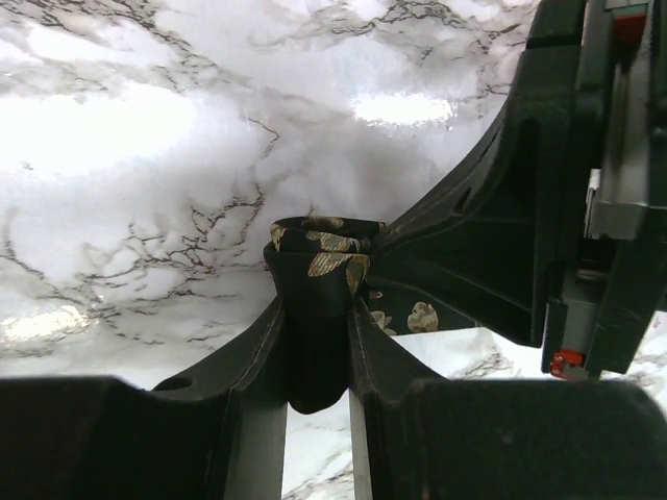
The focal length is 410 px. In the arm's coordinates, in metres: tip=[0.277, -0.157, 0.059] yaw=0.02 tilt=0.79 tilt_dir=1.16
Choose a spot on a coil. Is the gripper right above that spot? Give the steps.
Coil: pixel (318, 255)
Where the gripper would land: (318, 306)
Error right in the image: about -0.010 m
Error up in the image: about 0.023 m
Image right, in the arm's axes = (cos(yaw), sin(yaw)) = (cos(0.02), sin(0.02)) = (1.000, 0.020)
Image up, in the arm's axes = (-sin(yaw), cos(yaw)) = (-0.020, 1.000)
Move = error right * image right + error up * image up = -0.010 * (1.000, 0.020) + 0.023 * (-0.020, 1.000) = (-0.010, 0.023) m
Goal = tip + move = (0.277, -0.157) + (-0.010, 0.023) = (0.267, -0.134) m
Distance to move = sqrt((-0.010)^2 + 0.023^2) = 0.025 m
Lined up (within 0.02 m)? 0.025 >= 0.02, so no
